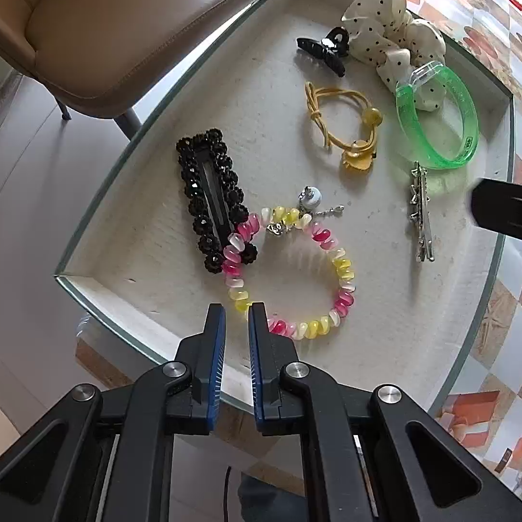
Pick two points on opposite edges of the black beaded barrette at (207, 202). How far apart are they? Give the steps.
Actual size ≈ 3.0 cm
Endpoints: (187, 208), (242, 192)
Size in the image = √((242 - 187)² + (208 - 192)²) = 57 px
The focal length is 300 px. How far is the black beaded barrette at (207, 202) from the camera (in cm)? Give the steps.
Depth = focal length · actual size / size in the image = 300 · 3.0 / 57 = 15.8 cm
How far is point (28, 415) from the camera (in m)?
0.673
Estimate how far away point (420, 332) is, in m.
0.154
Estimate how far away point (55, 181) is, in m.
0.770
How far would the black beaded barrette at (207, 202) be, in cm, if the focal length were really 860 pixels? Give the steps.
Depth = focal length · actual size / size in the image = 860 · 3.0 / 57 = 45.3 cm
